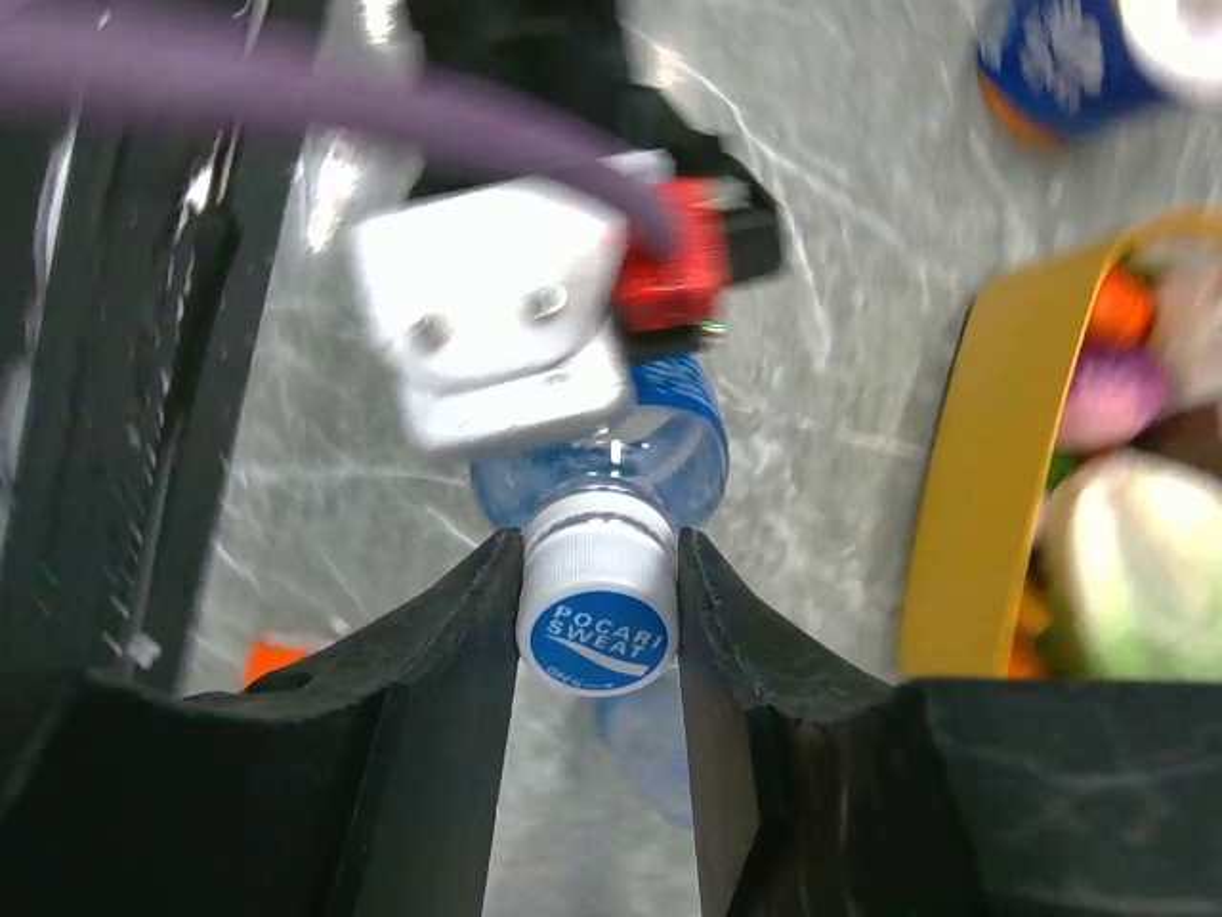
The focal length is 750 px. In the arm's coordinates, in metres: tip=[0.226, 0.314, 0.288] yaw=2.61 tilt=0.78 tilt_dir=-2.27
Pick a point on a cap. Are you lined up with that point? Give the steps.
Cap: pixel (600, 593)
Going straight down, the gripper lands at: (598, 547)
Gap right in the picture ≈ -0.002 m
Gap up in the picture ≈ -0.004 m
Picture right, in the arm's axes = (cos(yaw), sin(yaw)) = (cos(2.61), sin(2.61)) = (-0.862, 0.507)
Picture up, in the arm's axes = (-sin(yaw), cos(yaw)) = (-0.507, -0.862)
Move = gap right · picture right + gap up · picture up = -0.002 · (-0.862, 0.507) + (-0.004) · (-0.507, -0.862) = (0.004, 0.002) m
Goal = tip + move = (0.226, 0.314) + (0.004, 0.002) = (0.230, 0.316) m
Length of the move = √(0.004² + 0.002²) = 0.004 m
Lined up (within 0.02 m)? 0.004 < 0.02, so yes
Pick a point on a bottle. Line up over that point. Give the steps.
Bottle: pixel (600, 505)
Going straight down, the gripper lands at: (598, 547)
Gap right in the picture ≈ -0.001 m
Gap up in the picture ≈ 0.009 m
Picture right, in the arm's axes = (cos(yaw), sin(yaw)) = (cos(2.61), sin(2.61)) = (-0.862, 0.507)
Picture up, in the arm's axes = (-sin(yaw), cos(yaw)) = (-0.507, -0.862)
Move = gap right · picture right + gap up · picture up = -0.001 · (-0.862, 0.507) + 0.009 · (-0.507, -0.862) = (-0.004, -0.008) m
Goal = tip + move = (0.226, 0.314) + (-0.004, -0.008) = (0.222, 0.306) m
Length of the move = √((-0.004)² + (-0.008)²) = 0.009 m
Lined up to begin with (within 0.02 m)? 0.009 < 0.02, so yes
